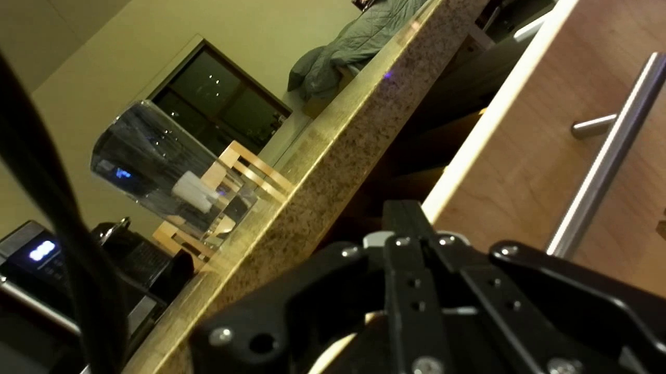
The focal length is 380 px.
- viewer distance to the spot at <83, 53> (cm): 426.7
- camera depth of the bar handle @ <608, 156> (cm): 17.7
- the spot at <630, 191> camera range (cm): 21.3
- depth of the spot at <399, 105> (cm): 33.5
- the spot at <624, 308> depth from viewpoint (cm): 9.5
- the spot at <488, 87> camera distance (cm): 38.8
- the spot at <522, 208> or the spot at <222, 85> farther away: spot at <222, 85>
